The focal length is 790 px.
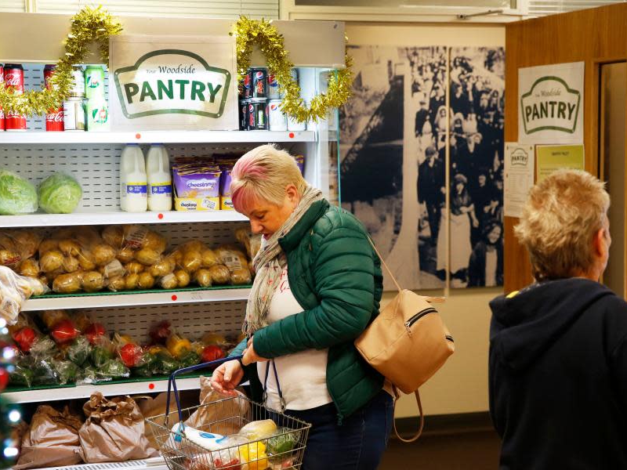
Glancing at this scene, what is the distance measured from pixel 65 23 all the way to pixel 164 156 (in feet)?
2.81

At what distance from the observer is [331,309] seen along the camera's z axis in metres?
2.37

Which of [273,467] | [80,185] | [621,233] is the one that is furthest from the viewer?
[80,185]

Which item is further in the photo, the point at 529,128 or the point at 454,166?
the point at 454,166

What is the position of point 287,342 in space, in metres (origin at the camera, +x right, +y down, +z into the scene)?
(-0.08, 0.33, 2.41)

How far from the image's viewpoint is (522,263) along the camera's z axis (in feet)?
12.7

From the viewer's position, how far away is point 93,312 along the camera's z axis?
438cm

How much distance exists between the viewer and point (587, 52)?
349cm

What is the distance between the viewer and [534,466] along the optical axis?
1.82m

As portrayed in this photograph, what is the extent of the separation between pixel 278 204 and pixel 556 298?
1.02m

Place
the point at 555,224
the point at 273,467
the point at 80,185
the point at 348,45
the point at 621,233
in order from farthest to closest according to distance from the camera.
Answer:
the point at 348,45 → the point at 80,185 → the point at 621,233 → the point at 273,467 → the point at 555,224

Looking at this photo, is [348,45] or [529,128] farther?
[348,45]

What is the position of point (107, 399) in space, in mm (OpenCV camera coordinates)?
(-1059, 850, 4022)

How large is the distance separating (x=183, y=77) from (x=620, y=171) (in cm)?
205

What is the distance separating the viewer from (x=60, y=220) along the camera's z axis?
3821 millimetres

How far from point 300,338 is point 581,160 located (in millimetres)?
1821

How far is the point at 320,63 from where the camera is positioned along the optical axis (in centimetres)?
389

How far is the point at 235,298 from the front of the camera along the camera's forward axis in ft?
13.2

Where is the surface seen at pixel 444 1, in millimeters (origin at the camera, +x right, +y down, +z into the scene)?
(836, -1486, 5050)

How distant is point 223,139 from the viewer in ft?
12.9

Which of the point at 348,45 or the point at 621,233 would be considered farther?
the point at 348,45

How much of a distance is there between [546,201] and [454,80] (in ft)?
11.4

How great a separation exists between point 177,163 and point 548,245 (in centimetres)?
272
